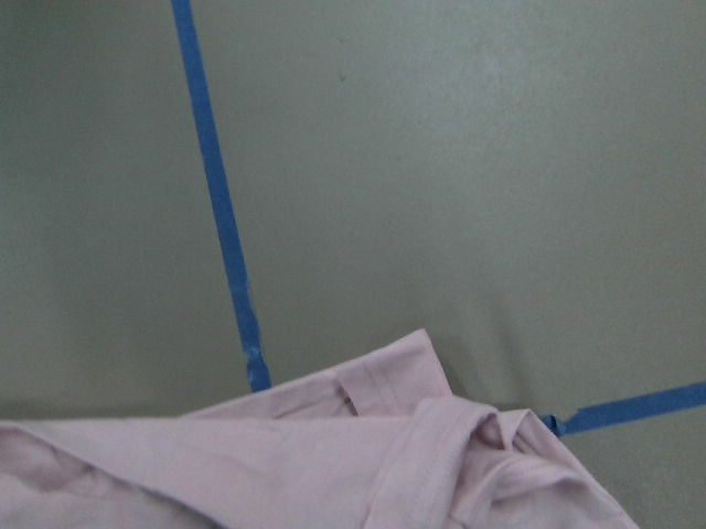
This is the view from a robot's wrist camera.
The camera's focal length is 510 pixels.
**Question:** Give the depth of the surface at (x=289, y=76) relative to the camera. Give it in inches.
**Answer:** 10.3

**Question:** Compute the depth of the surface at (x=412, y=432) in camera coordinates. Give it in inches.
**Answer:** 8.8

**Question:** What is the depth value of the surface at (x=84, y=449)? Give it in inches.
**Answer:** 9.4

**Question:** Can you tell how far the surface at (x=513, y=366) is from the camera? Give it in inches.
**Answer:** 9.1

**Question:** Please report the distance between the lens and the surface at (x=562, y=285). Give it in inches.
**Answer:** 9.3

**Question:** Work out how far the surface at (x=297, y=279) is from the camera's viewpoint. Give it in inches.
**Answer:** 9.7

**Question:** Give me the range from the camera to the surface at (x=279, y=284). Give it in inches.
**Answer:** 9.7

